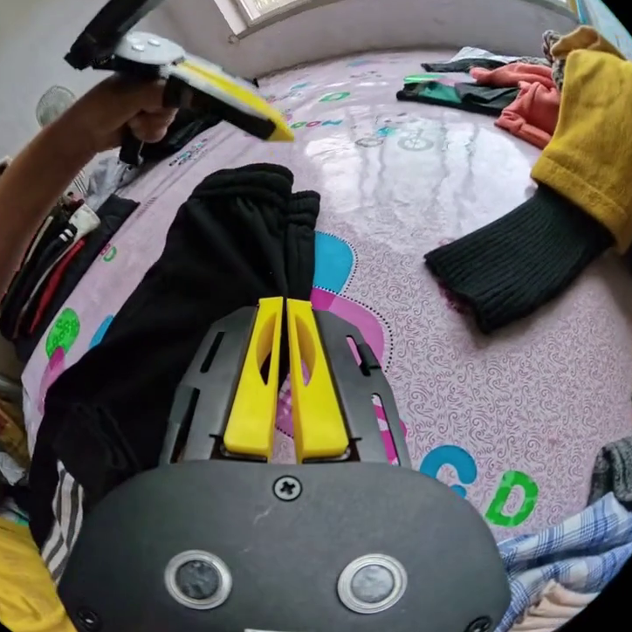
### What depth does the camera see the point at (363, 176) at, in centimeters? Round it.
36

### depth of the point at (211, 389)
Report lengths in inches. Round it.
3

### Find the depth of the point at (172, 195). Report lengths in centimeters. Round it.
55

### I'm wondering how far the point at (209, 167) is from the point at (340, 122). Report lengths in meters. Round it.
0.39

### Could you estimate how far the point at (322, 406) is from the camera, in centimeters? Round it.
7

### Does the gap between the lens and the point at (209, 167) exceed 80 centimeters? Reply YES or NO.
NO

